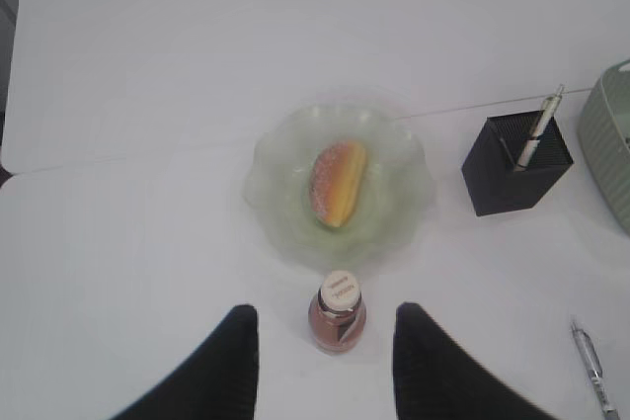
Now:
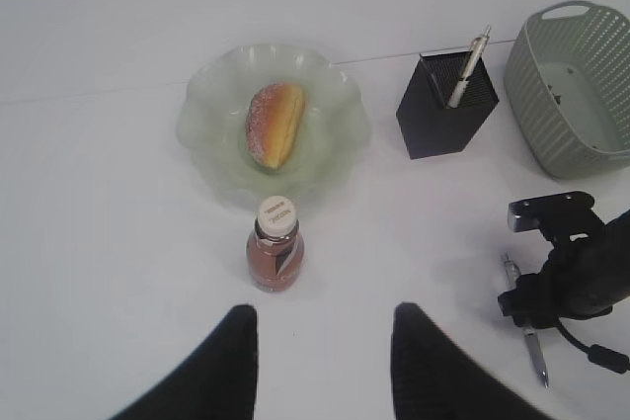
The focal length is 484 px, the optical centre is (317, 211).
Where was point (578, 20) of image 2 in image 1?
out of view
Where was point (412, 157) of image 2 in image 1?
[479, 214]
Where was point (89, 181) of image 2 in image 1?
[162, 237]
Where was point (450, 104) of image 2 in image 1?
[520, 163]
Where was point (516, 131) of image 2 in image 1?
[593, 187]
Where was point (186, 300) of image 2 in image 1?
hidden
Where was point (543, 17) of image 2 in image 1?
[620, 69]
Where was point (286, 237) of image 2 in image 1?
[349, 310]
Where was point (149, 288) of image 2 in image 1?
hidden
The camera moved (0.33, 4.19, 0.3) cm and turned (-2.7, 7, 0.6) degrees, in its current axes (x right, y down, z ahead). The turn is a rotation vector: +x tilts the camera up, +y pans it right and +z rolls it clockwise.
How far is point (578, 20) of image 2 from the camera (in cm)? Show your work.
Same point in image 1: out of view, so can't triangulate
Estimated depth ≈ 63.8 cm
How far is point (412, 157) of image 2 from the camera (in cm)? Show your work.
Same point in image 1: (479, 214)
Lens distortion: small
Corrected for the turn = (479, 214) rotated by (2.7, -7, -0.6) degrees = (416, 190)
Shift in y = 190 - 157 = 33 px
Pixels from centre = 190 - 211 = -21 px
Depth = (focal length × move down - pixels from centre × move ahead) / shift = (484 × 4.19 - (-21) × 0.3) / 33 = (2027.96 - (-6.3)) / 33 = 2034.26 / 33 = 61.6 cm
